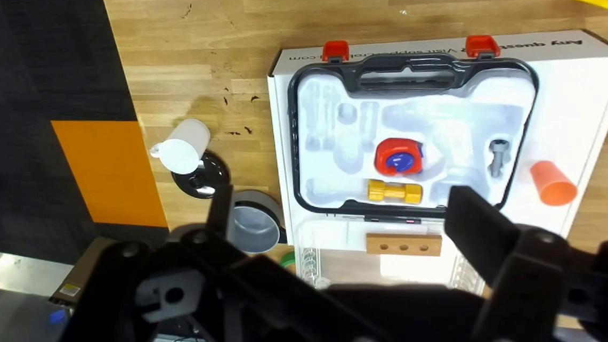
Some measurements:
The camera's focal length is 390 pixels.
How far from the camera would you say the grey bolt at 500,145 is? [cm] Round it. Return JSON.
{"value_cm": 47}
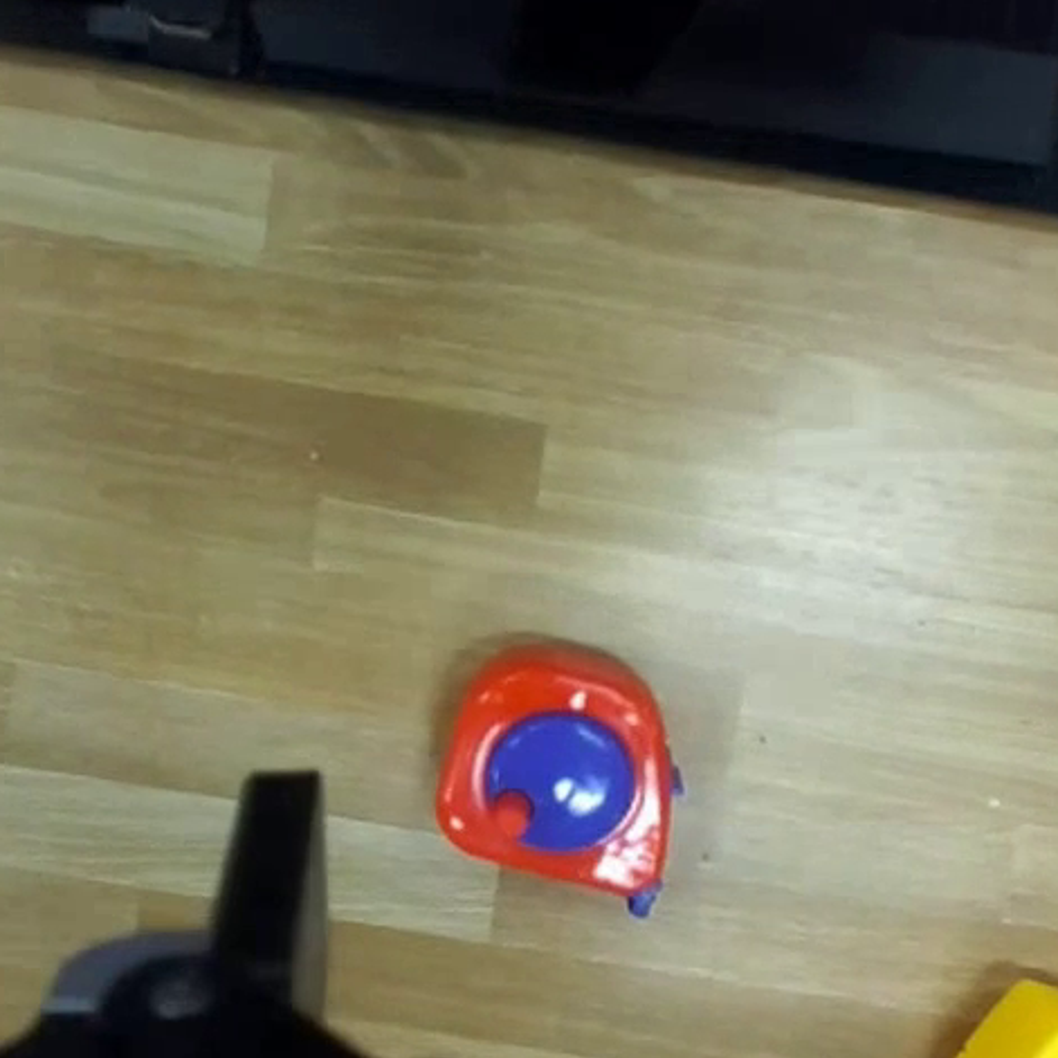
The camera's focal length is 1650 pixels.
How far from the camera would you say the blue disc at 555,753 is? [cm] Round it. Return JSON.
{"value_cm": 38}
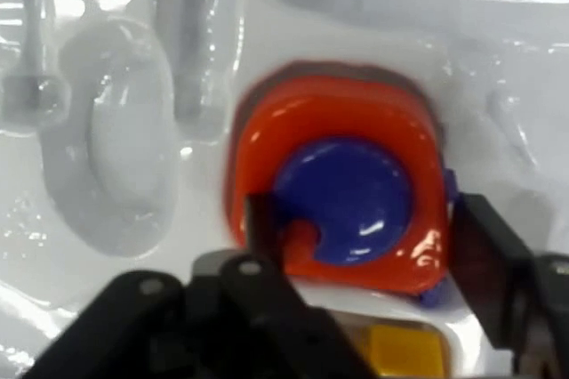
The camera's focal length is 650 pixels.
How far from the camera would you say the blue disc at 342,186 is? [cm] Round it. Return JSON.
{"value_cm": 16}
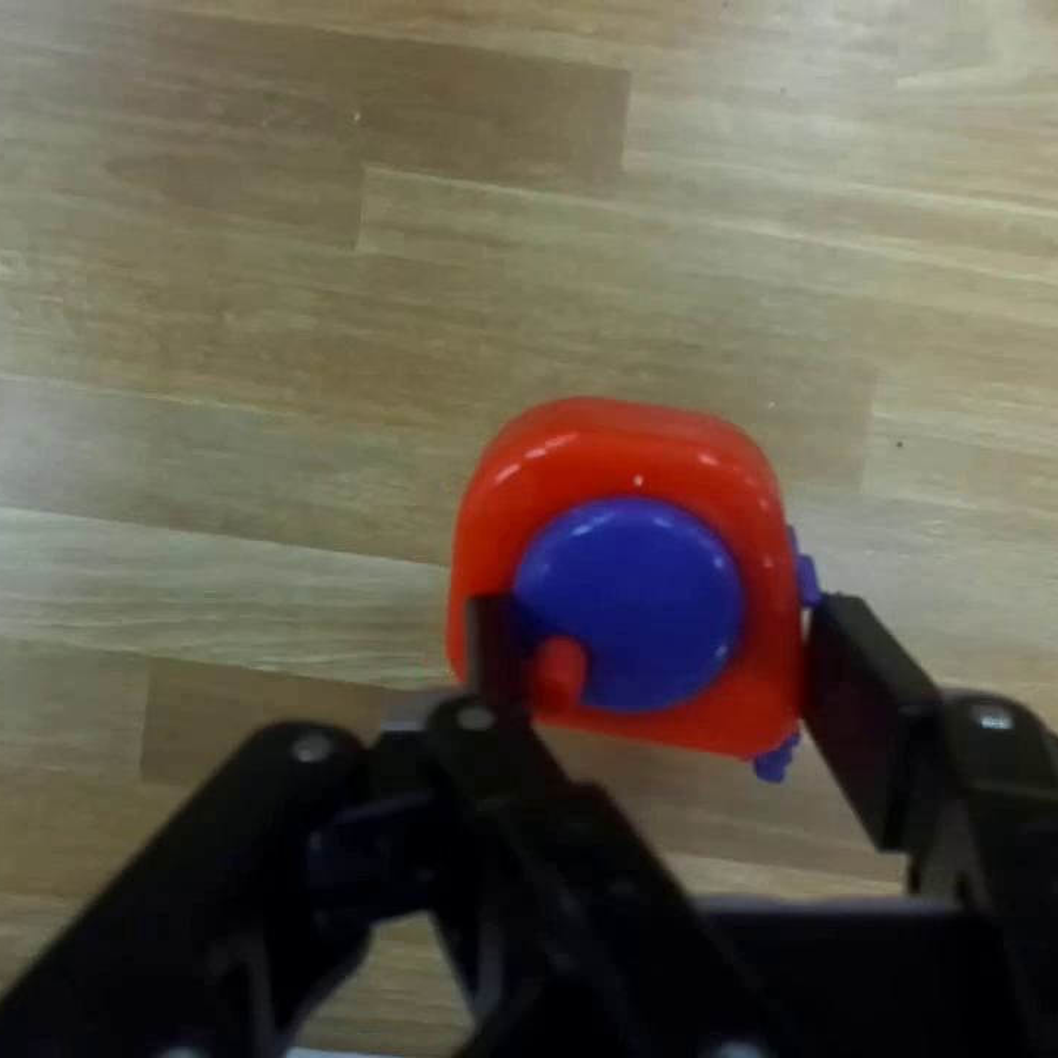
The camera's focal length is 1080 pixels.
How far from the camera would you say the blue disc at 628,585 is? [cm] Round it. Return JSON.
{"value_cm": 16}
